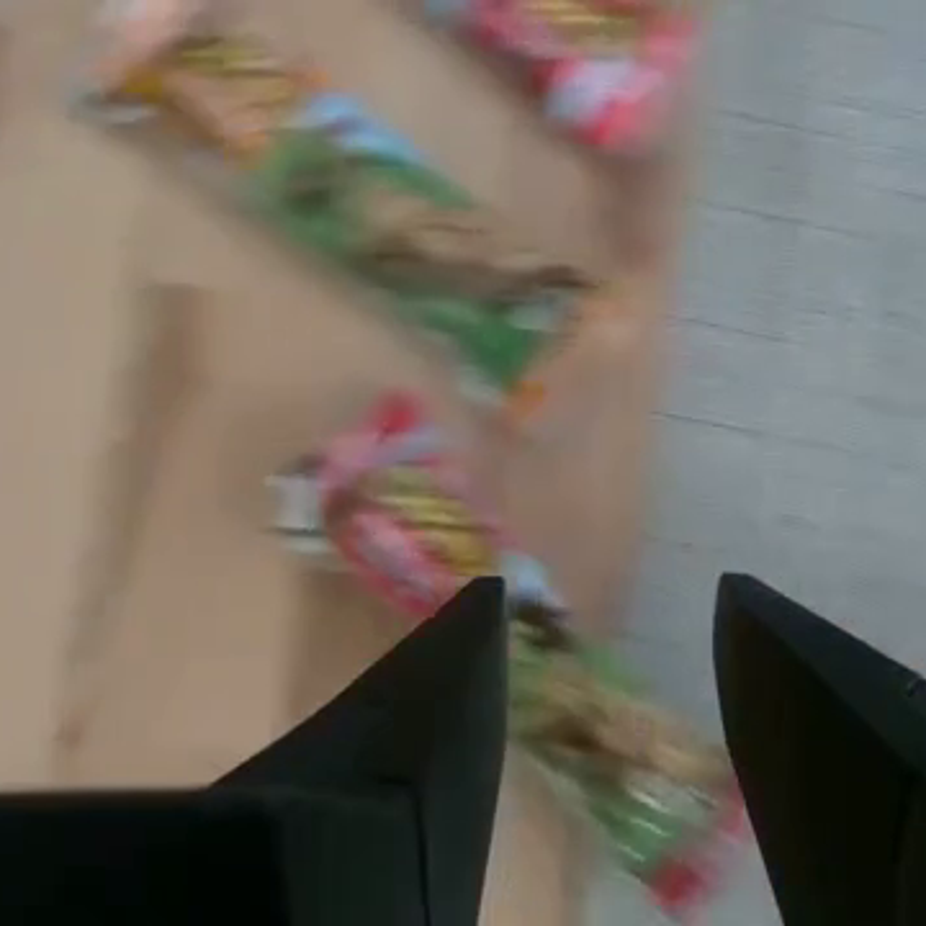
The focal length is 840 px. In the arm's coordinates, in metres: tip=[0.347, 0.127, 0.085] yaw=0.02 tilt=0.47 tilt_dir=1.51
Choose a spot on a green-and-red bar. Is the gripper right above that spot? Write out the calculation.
Green-and-red bar: pixel (595, 734)
Spot straight below the gripper: (558, 579)
Error right in the image ≈ 0.007 m
Error up in the image ≈ -0.034 m
Image right, in the arm's axes = (cos(yaw), sin(yaw)) = (cos(0.02), sin(0.02)) = (1.000, 0.020)
Image up, in the arm's axes = (-sin(yaw), cos(yaw)) = (-0.020, 1.000)
Move = error right · image right + error up · image up = 0.007 · (1.000, 0.020) + (-0.034) · (-0.020, 1.000) = (0.008, -0.034) m
Goal = tip + move = (0.347, 0.127) + (0.008, -0.034) = (0.355, 0.093) m
Length of the move = √(0.008² + (-0.034)²) = 0.035 m
Lined up (within 0.02 m)? 0.035 ≥ 0.02, so no
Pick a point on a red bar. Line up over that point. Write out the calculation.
Red bar: pixel (392, 518)
Spot straight below the gripper: (558, 579)
Error right in the image ≈ -0.041 m
Error up in the image ≈ 0.015 m
Image right, in the arm's axes = (cos(yaw), sin(yaw)) = (cos(0.02), sin(0.02)) = (1.000, 0.020)
Image up, in the arm's axes = (-sin(yaw), cos(yaw)) = (-0.020, 1.000)
Move = error right · image right + error up · image up = -0.041 · (1.000, 0.020) + 0.015 · (-0.020, 1.000) = (-0.041, 0.014) m
Goal = tip + move = (0.347, 0.127) + (-0.041, 0.014) = (0.306, 0.141) m
Length of the move = √((-0.041)² + 0.014²) = 0.043 m
Already lined up (within 0.02 m)? 0.043 ≥ 0.02, so no
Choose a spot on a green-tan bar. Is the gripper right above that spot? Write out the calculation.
Green-tan bar: pixel (402, 235)
Spot straight below the gripper: (558, 579)
Error right in the image ≈ -0.036 m
Error up in the image ≈ 0.079 m
Image right, in the arm's axes = (cos(yaw), sin(yaw)) = (cos(0.02), sin(0.02)) = (1.000, 0.020)
Image up, in the arm's axes = (-sin(yaw), cos(yaw)) = (-0.020, 1.000)
Move = error right · image right + error up · image up = -0.036 · (1.000, 0.020) + 0.079 · (-0.020, 1.000) = (-0.038, 0.078) m
Goal = tip + move = (0.347, 0.127) + (-0.038, 0.078) = (0.309, 0.205) m
Length of the move = √((-0.038)² + 0.078²) = 0.087 m
Lined up (within 0.02 m)? 0.087 ≥ 0.02, so no
